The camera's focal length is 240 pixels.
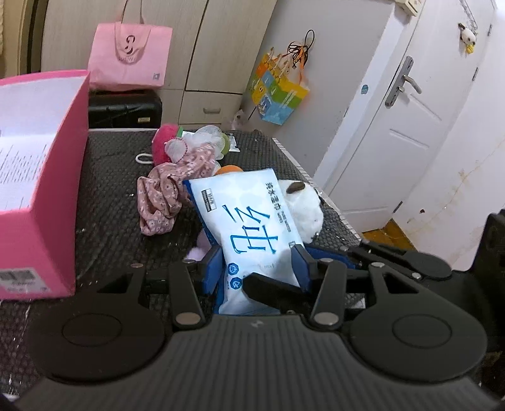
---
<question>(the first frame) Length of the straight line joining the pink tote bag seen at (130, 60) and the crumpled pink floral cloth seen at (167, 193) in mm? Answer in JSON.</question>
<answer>{"estimate_mm": 775}</answer>
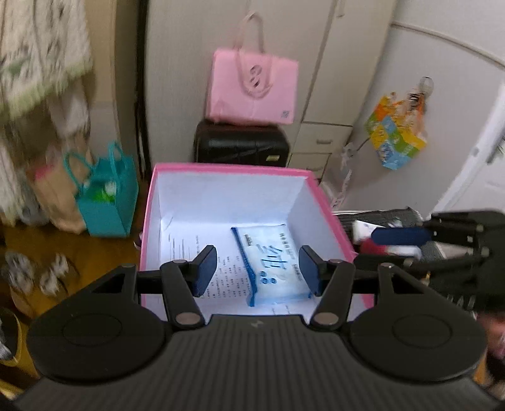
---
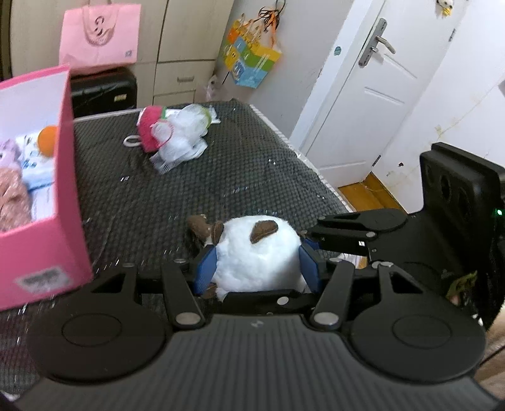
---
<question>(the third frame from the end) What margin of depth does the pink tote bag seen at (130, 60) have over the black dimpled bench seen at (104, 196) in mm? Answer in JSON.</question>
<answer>{"estimate_mm": 439}</answer>
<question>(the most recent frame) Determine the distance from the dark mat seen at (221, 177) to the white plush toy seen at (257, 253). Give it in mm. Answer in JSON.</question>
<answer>{"estimate_mm": 187}</answer>
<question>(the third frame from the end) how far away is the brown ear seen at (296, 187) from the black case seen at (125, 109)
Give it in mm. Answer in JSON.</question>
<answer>{"estimate_mm": 758}</answer>
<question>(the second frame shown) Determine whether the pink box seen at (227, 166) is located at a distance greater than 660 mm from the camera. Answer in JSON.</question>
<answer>{"estimate": false}</answer>
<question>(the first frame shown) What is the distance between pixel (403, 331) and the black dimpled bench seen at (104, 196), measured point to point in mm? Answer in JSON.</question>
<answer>{"estimate_mm": 292}</answer>
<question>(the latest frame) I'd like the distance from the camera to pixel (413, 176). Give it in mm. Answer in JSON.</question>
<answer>{"estimate_mm": 1344}</answer>
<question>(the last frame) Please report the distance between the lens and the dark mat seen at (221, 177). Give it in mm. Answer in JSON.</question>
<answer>{"estimate_mm": 322}</answer>
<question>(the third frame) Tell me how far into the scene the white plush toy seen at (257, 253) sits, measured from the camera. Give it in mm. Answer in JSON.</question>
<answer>{"estimate_mm": 153}</answer>
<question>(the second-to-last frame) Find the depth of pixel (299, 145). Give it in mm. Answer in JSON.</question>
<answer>{"estimate_mm": 1186}</answer>
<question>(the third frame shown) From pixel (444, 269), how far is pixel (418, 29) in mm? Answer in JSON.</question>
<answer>{"estimate_mm": 1165}</answer>
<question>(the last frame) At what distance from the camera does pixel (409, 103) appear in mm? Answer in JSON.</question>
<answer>{"estimate_mm": 1139}</answer>
